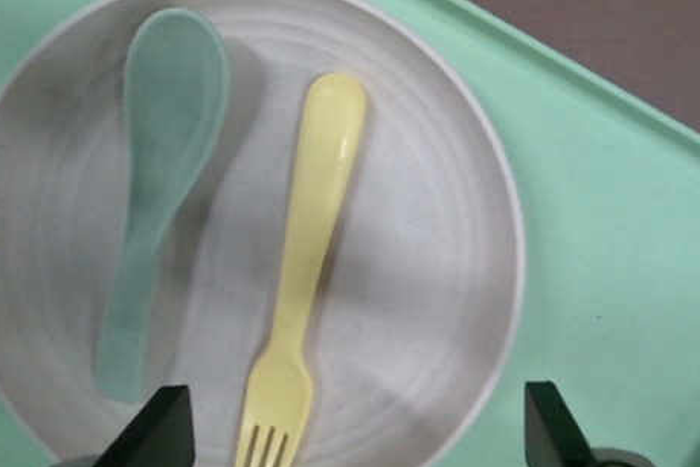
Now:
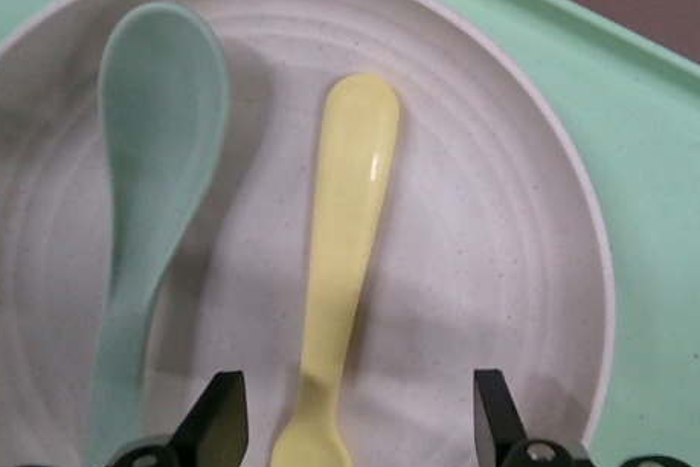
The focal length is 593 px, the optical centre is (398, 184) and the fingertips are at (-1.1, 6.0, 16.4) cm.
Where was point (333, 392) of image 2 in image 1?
[300, 330]
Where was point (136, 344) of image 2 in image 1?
[143, 284]
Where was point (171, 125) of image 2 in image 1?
[181, 108]
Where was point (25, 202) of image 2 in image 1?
[57, 161]
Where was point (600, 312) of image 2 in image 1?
[513, 275]
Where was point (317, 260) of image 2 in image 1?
[293, 222]
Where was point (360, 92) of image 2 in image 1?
[335, 87]
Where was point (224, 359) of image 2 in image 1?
[215, 298]
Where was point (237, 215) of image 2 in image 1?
[230, 182]
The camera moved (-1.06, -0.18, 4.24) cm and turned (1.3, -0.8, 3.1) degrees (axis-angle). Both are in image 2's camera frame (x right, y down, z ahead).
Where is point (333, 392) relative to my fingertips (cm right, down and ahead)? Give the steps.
Match in image 1: (300, 330)
Lens distortion: small
With the camera's turn undone = (300, 330) rotated by (-1.3, 0.8, -3.1) degrees = (316, 349)
Shift in y = 349 − 392 = -43 px
Pixels from centre = 349 − 184 = 165 px
Depth = (focal length × move down − pixels from centre × move ahead) / shift = (593 × (-0.18) − 165 × 4.24) / (-43) = (-106.74 − 699.6) / (-43) = -806.34 / (-43) = 18.8 cm
Right of the camera = (x − centre x) × depth / focal length = (333 − 398) × 18.8 / 593 = -2.1 cm
Down from the camera = (y − centre y) × depth / focal length = (392 − 184) × 18.8 / 593 = 6.6 cm
Offset = (right, down, depth) − fingertips = (-2.1, 6.6, 18.8) − (-1.1, 6.0, 16.4) = (-1.0, 0.6, 2.4) cm
Between the fingers? no
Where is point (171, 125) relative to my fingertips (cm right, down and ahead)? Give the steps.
Match in image 1: (181, 108)
Lens distortion: small
With the camera's turn undone = (181, 108) rotated by (-1.3, 0.8, -3.1) degrees = (187, 133)
Shift in x = 187 − 171 = 16 px
Pixels from centre = 187 − 398 = -211 px
Depth = (focal length × move right − pixels from centre × move ahead) / shift = (593 × (-1.06) − (-211) × 4.24) / 16 = (-628.58 − (-894.64)) / 16 = 266.06 / 16 = 16.6 cm
Right of the camera = (x − centre x) × depth / focal length = (171 − 398) × 16.6 / 593 = -6.4 cm
Down from the camera = (y − centre y) × depth / focal length = (125 − 184) × 16.6 / 593 = -1.7 cm
Offset = (right, down, depth) − fingertips = (-6.4, -1.7, 16.6) − (-1.1, 6.0, 16.4) = (-5.3, -7.7, 0.2) cm
Between the fingers? no
